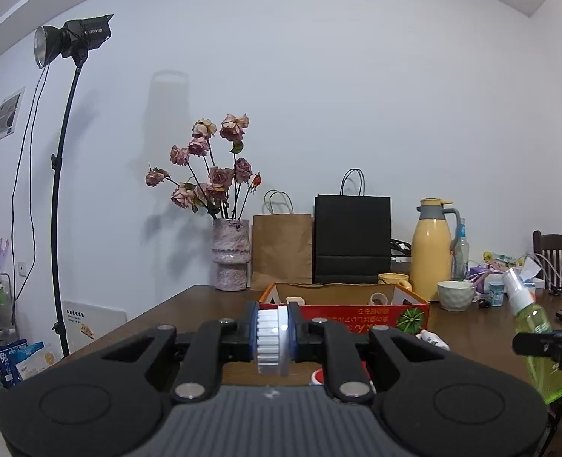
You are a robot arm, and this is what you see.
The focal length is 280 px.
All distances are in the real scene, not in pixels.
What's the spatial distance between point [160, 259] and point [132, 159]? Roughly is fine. It's about 44 centimetres.
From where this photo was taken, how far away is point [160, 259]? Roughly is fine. Its depth is about 104 centimetres.
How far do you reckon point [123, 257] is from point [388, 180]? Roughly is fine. ~111 centimetres
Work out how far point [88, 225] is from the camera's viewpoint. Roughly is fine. Approximately 106 centimetres.
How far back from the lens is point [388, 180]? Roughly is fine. Its depth is about 99 centimetres.
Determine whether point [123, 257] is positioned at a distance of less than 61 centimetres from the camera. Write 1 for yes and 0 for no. 0
